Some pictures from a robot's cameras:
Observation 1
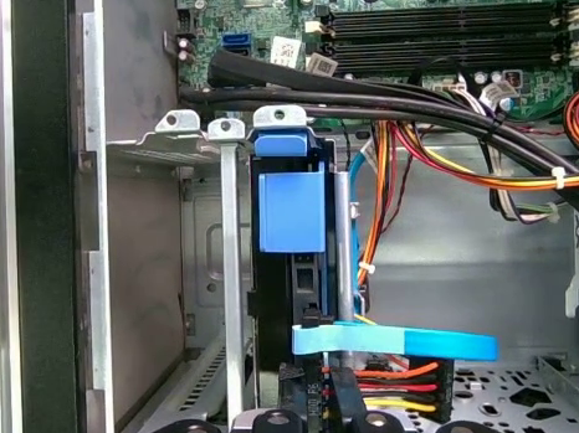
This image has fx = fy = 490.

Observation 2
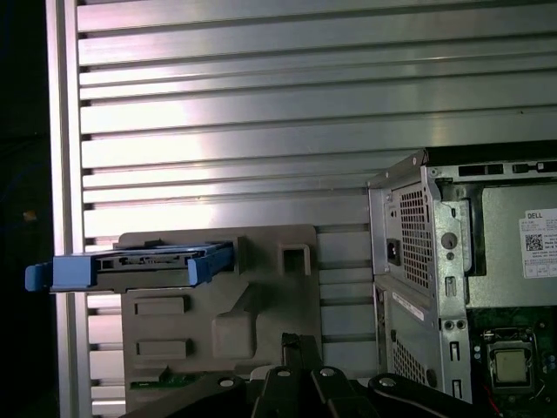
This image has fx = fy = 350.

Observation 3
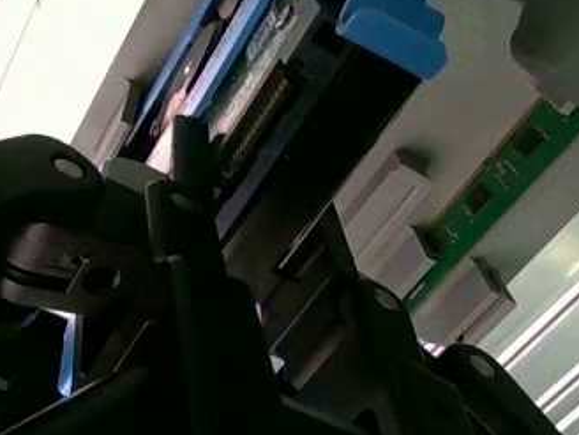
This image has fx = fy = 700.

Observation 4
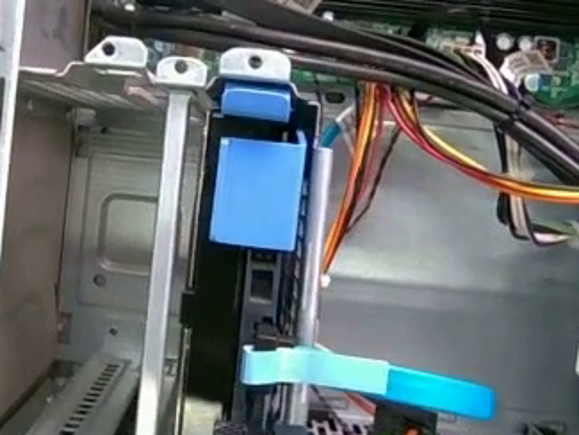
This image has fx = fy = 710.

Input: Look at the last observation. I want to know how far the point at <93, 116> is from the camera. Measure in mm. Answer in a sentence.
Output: As far as I can tell, the point at <93, 116> is 320 mm from the camera.
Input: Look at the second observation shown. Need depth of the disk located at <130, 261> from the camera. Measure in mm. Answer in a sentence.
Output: The disk located at <130, 261> lies at roughly 230 mm from the camera.
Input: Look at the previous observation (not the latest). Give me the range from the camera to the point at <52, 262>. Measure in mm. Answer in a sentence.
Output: The point at <52, 262> appears at a camera distance of 102 mm.
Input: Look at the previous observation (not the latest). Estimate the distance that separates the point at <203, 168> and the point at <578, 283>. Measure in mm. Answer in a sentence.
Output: Measured in 3D, the distance from the point at <203, 168> to the point at <578, 283> is 274 mm.
